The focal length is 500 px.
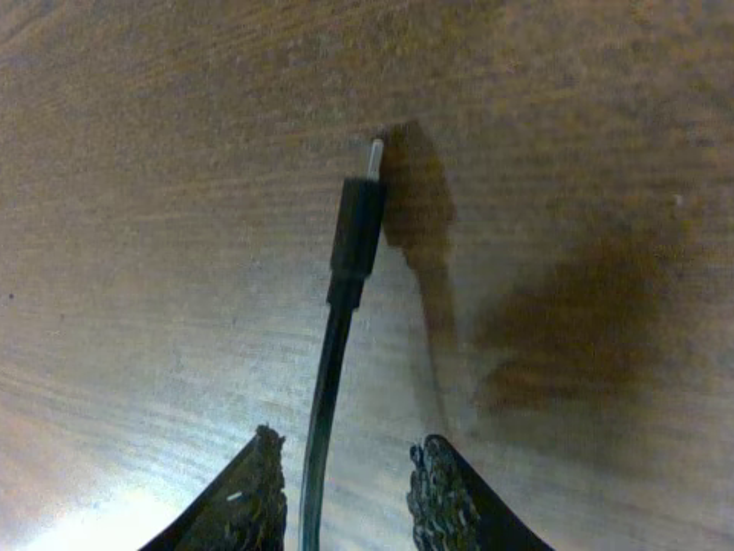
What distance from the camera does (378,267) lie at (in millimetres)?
105

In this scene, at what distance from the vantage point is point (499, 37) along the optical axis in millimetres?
80

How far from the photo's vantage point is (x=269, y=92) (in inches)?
4.36

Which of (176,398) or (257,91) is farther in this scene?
(176,398)

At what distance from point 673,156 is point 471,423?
0.060 m

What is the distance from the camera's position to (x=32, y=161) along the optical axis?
0.193 meters

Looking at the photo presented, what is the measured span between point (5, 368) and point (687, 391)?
337 mm

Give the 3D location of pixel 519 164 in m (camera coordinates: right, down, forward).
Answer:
(0.025, -0.018, 0.083)

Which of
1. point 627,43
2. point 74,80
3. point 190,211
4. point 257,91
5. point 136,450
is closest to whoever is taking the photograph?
point 627,43

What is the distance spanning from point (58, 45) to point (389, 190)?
136mm

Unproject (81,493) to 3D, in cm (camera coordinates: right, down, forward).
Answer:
(-15.3, 11.7, 26.0)

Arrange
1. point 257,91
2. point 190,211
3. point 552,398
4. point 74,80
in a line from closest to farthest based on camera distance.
point 552,398 < point 257,91 < point 190,211 < point 74,80

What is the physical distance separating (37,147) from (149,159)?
3.07 inches

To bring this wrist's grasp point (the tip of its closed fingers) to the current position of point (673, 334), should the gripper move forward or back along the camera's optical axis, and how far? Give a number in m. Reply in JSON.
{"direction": "back", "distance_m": 0.019}

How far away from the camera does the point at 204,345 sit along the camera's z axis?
0.500ft

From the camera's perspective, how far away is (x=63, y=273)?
203 millimetres

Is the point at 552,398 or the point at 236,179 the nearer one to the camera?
the point at 552,398

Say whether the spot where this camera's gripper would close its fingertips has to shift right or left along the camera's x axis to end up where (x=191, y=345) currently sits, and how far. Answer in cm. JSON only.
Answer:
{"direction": "left", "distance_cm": 5.3}

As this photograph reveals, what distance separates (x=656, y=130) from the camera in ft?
0.231

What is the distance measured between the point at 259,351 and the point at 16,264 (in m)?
0.171

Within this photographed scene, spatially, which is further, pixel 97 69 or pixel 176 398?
pixel 176 398

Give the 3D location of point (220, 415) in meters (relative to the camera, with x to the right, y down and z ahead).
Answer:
(-0.047, 0.045, 0.157)

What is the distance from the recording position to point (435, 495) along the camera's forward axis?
0.081 metres

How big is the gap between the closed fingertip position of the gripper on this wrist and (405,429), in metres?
0.021

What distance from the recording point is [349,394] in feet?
0.395

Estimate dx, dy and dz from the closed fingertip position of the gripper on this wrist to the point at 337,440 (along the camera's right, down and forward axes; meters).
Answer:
(-0.005, 0.008, 0.032)

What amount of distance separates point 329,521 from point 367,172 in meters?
0.098
